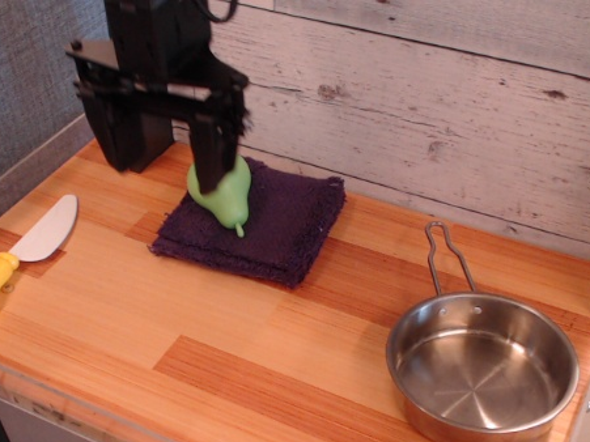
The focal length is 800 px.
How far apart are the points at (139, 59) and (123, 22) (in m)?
0.02
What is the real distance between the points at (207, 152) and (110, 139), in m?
0.06
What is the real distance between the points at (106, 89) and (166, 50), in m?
0.05
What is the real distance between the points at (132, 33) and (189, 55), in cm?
3.3
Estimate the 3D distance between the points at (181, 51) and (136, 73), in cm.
2.4
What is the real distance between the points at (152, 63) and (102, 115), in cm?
5.0
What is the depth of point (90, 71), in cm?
40.9
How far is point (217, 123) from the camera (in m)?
0.39
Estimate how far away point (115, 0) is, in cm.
36.0
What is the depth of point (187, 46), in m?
0.39
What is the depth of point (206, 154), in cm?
39.6
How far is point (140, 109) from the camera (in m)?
0.41
